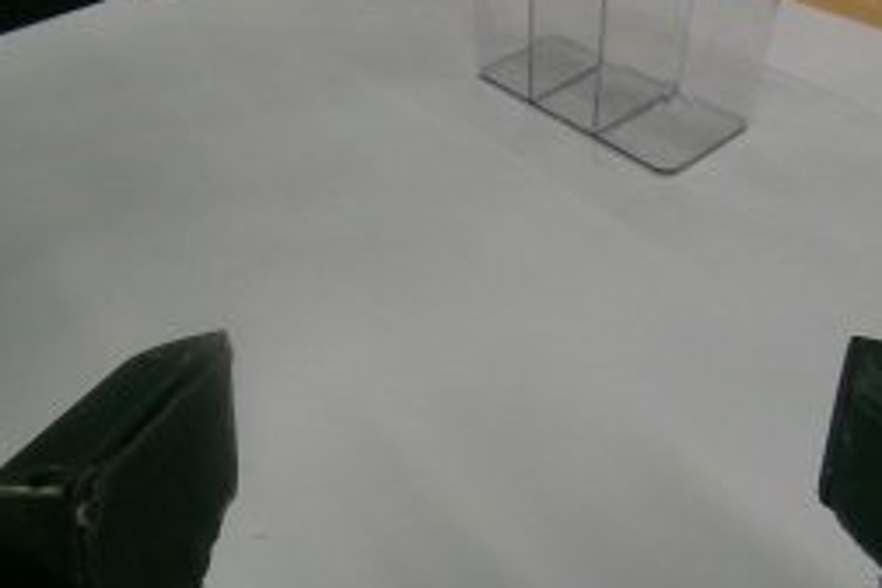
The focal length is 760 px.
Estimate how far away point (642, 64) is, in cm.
29.7
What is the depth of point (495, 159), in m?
0.338
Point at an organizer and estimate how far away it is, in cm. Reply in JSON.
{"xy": [628, 8], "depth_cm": 28.9}
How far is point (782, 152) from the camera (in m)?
0.328
